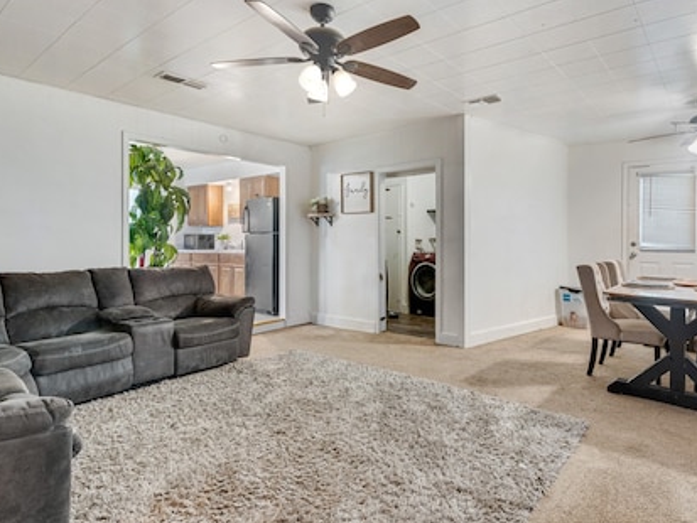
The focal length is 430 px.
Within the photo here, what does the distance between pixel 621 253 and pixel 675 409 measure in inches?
124

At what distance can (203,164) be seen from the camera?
7.96 m

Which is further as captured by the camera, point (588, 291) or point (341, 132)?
point (341, 132)

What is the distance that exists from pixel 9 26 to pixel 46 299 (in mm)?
1990

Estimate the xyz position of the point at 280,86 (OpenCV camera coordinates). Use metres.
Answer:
(-0.58, -1.56, 3.79)

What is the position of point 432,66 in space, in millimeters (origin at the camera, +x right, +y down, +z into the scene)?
(673, -1540, 3227)

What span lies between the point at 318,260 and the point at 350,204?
0.99m

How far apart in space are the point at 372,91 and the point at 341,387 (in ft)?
8.49

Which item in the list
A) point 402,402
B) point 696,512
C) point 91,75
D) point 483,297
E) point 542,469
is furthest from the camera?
point 483,297

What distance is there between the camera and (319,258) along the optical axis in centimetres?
620

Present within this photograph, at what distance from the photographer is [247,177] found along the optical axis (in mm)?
7364

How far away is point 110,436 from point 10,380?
0.60 metres

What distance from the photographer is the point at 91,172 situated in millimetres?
4362

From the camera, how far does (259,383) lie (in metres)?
3.60

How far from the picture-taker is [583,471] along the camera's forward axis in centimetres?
213

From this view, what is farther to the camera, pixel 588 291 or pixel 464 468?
pixel 588 291

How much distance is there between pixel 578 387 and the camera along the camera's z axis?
10.8 ft

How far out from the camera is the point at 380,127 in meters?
5.08

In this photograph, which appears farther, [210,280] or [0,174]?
[210,280]

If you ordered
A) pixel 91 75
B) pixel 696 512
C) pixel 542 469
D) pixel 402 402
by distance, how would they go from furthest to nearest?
pixel 91 75, pixel 402 402, pixel 542 469, pixel 696 512

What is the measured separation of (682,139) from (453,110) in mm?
3037

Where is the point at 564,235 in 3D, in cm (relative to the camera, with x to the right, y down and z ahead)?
(314, -39, 588)

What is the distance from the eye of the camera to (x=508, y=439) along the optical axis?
2.47 meters
